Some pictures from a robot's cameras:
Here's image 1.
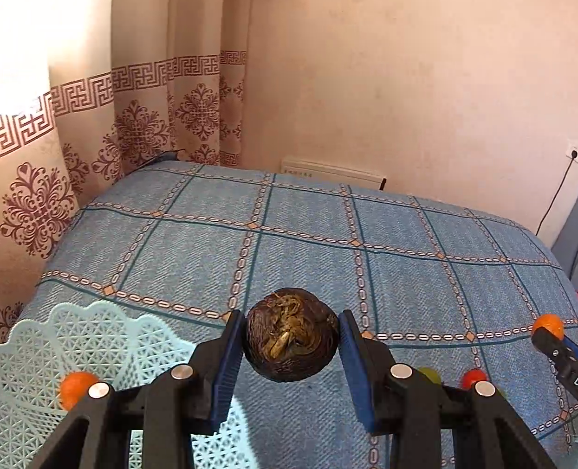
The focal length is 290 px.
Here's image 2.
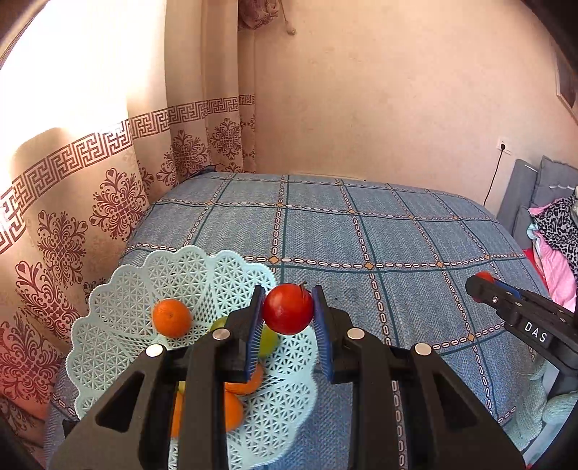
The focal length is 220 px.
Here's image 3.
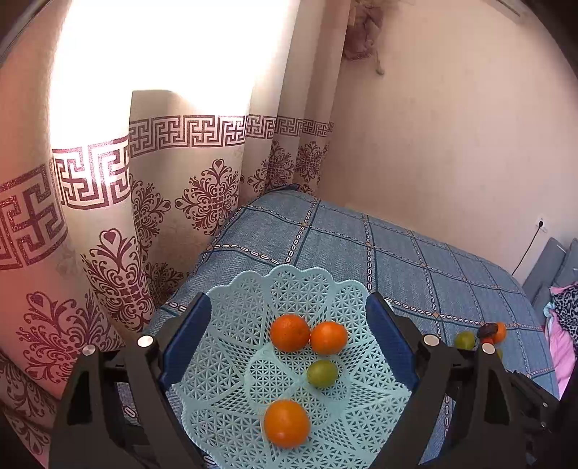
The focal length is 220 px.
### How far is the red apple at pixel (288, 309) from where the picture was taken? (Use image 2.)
approx. 10.3 cm

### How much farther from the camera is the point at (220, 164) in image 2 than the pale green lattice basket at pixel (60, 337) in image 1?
55.5 cm

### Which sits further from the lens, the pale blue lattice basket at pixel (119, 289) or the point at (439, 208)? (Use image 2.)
the point at (439, 208)

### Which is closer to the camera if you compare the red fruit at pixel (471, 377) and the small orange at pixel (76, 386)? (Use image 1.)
the small orange

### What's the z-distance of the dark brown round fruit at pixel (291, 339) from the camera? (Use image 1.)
approx. 9.6 cm

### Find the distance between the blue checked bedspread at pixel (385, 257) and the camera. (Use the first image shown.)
approx. 32.8 cm

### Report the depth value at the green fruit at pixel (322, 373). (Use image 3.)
approx. 16.3 cm

